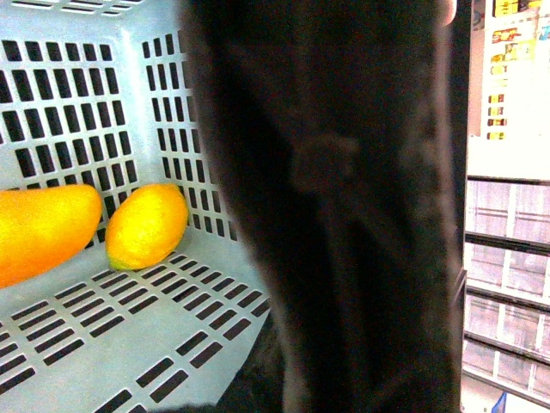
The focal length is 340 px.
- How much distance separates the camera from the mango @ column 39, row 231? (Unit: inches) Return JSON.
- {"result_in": 9.0}
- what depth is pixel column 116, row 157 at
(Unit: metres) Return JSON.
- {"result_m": 0.303}
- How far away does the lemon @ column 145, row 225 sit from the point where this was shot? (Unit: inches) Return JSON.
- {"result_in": 11.2}
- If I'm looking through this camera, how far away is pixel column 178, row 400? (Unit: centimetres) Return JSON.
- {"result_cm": 19.3}
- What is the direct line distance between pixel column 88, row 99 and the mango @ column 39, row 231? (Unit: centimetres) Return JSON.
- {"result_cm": 11.7}
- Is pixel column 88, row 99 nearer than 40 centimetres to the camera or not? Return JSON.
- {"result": true}
